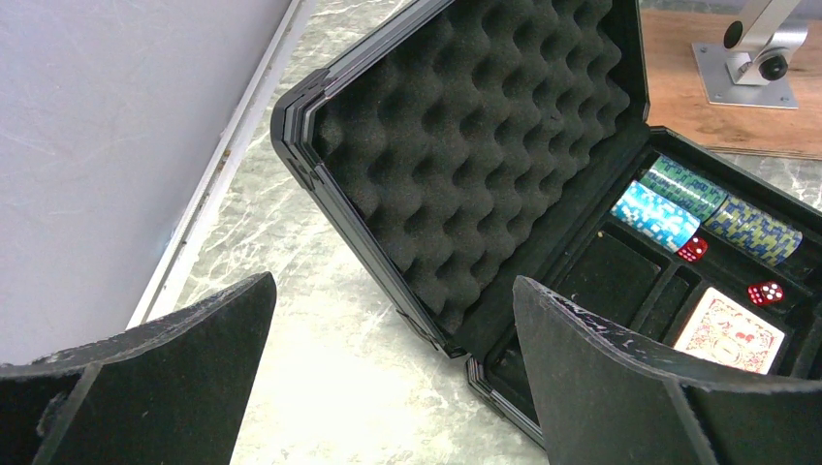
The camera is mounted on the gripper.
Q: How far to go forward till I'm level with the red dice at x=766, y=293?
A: Around 11.2 centimetres.
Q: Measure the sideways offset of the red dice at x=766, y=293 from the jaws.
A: 31.8 centimetres right.
